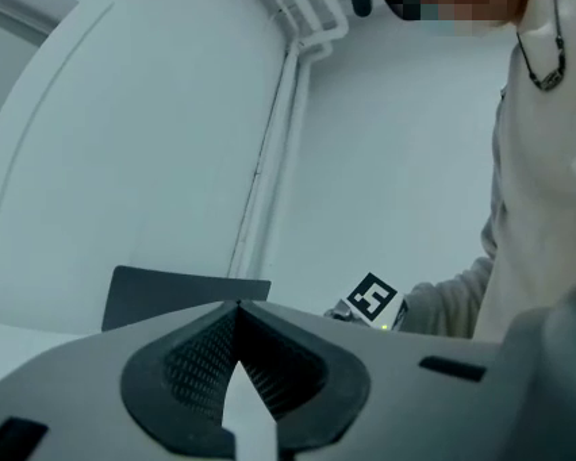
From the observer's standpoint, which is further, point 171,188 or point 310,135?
point 310,135

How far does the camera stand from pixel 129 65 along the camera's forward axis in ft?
1.418

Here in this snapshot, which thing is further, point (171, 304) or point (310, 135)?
point (310, 135)

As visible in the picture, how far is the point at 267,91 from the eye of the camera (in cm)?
113.3

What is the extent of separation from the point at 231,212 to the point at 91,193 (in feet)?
2.133

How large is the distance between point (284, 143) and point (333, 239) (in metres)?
0.740

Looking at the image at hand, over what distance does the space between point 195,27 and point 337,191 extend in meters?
1.177

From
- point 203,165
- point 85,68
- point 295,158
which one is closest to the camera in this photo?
point 85,68

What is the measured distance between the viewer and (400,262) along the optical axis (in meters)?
0.997

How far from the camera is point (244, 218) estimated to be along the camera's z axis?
1.065 m

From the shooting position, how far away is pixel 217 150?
86.1cm

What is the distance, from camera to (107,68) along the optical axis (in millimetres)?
371

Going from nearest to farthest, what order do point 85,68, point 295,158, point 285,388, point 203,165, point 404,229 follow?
point 285,388, point 85,68, point 203,165, point 404,229, point 295,158

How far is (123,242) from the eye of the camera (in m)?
0.554

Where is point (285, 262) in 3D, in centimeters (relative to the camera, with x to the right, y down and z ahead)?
(-0.9, 19.5, 123.7)

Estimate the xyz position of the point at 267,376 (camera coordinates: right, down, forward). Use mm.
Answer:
(-7, 71, 90)

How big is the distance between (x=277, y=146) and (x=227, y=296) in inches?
35.00

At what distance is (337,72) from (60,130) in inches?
73.17

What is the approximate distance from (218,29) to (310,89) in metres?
0.947

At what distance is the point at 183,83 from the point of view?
2.103ft

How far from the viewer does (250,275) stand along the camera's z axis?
1138mm

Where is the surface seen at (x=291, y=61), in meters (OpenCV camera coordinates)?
(0.092, -1.276, 1.263)

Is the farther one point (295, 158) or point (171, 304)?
point (295, 158)
